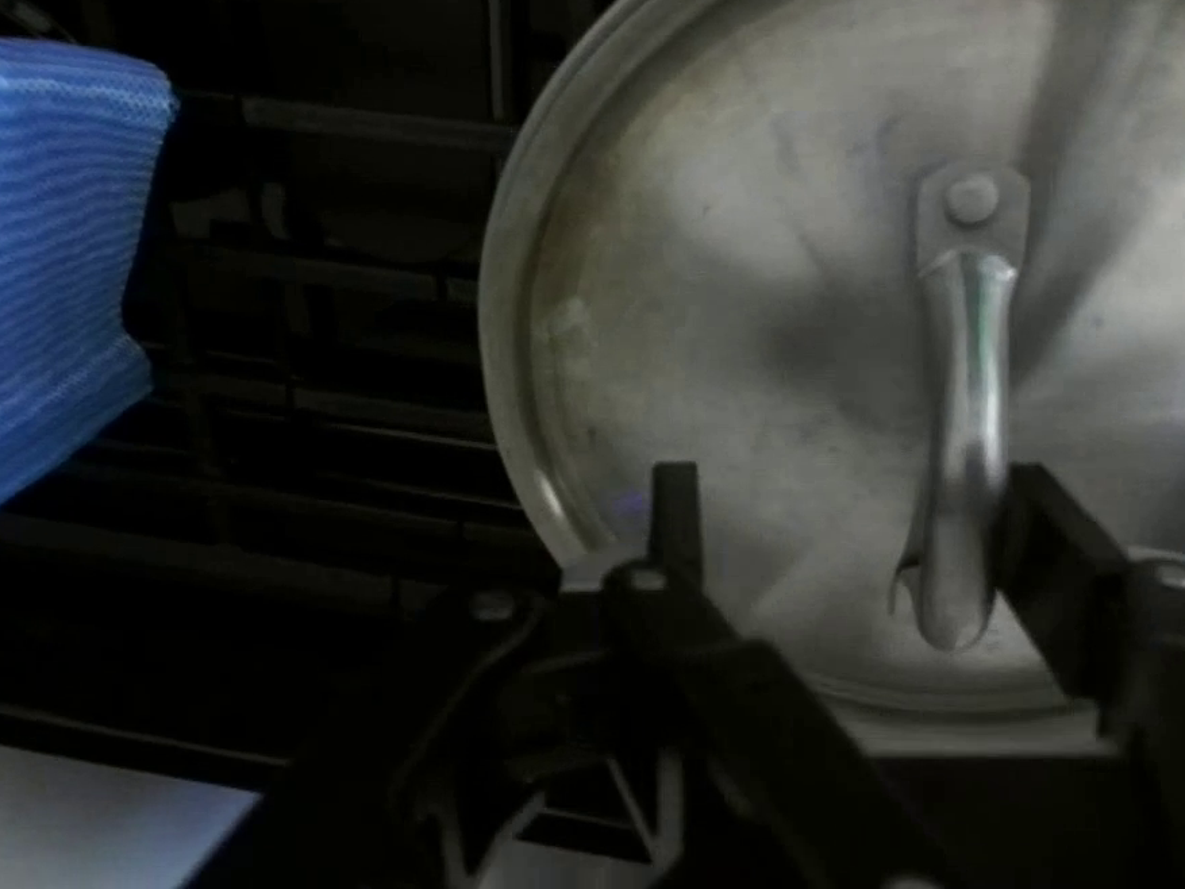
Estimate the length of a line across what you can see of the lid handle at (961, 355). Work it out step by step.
Actual size ≈ 8.7 cm
Edge pixels: (939, 648), (976, 166)
Size in pixels = sqrt((976 - 939)^2 + (648 - 166)^2) = 483 px
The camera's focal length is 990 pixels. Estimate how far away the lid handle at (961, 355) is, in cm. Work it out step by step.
Depth = focal length * actual size / size in pixels = 990 * 8.7 / 483 = 17.8 cm
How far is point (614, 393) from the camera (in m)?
0.216
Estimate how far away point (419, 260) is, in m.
0.338
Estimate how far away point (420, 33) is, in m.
0.298
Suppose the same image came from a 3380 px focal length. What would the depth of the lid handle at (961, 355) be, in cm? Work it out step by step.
Depth = focal length * actual size / size in pixels = 3380 * 8.7 / 483 = 60.9 cm
